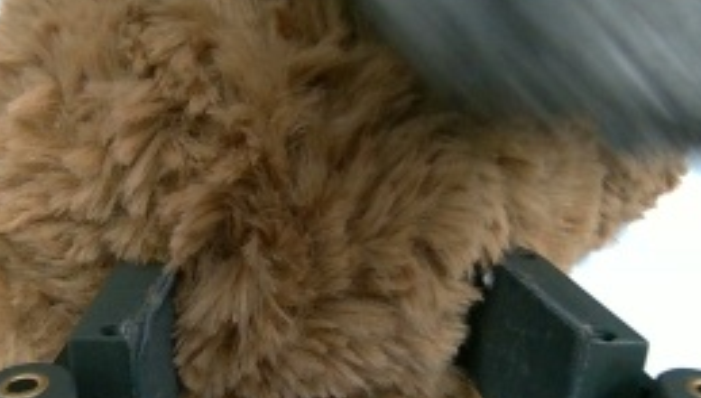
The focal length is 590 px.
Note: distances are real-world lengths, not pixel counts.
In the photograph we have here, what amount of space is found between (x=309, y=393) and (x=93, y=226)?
0.142 ft

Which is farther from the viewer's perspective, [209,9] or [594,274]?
[594,274]

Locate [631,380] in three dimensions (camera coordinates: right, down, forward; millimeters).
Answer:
(33, 22, 74)

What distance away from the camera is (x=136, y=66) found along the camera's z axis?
0.090 m

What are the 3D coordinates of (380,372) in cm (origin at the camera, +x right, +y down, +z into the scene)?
(0.4, 2.6, 8.9)

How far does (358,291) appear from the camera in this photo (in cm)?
8.9

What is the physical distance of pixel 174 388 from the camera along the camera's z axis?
0.283 feet

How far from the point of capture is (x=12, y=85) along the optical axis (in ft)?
0.318

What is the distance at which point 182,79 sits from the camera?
0.088 meters

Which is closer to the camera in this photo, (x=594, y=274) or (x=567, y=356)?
(x=567, y=356)

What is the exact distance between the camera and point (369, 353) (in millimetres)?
88

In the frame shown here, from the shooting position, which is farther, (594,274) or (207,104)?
(594,274)

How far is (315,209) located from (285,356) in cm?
2.2

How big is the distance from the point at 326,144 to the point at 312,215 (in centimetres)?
1.1

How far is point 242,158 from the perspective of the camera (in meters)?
0.088

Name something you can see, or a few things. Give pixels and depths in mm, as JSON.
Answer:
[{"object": "brown plush toy", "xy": [272, 188], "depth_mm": 88}]

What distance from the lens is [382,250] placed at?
90mm

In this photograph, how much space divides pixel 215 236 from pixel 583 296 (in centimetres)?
5.3
